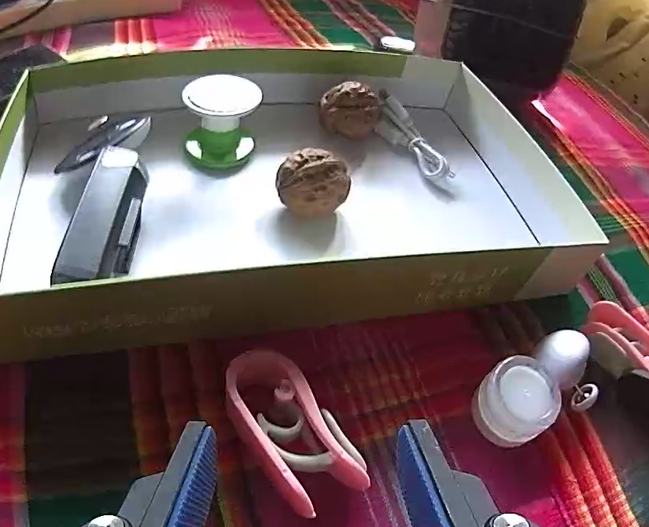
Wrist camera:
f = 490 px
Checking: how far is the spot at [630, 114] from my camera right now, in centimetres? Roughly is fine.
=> 41 cm
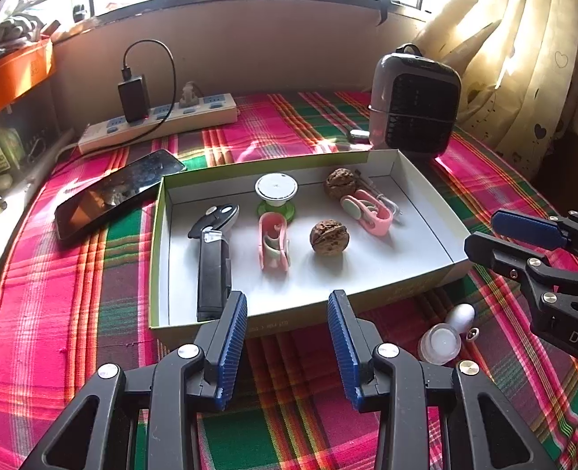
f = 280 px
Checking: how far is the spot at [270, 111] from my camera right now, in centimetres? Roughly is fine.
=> 42 cm
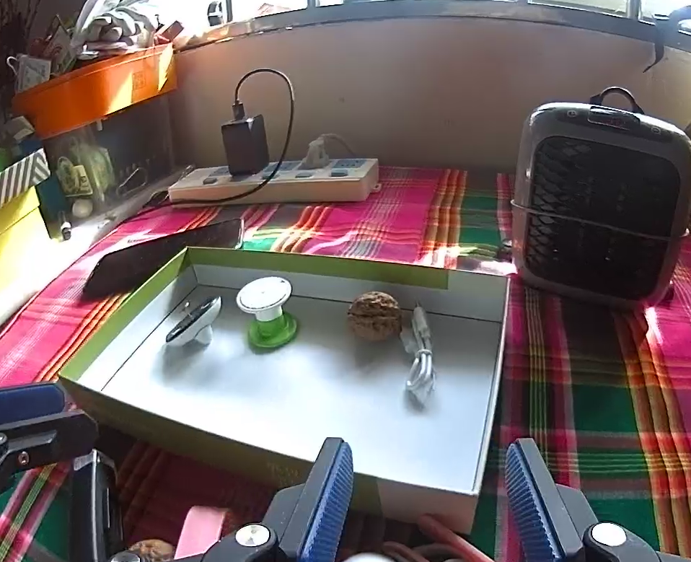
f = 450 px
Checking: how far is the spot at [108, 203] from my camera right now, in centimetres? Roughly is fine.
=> 59 cm
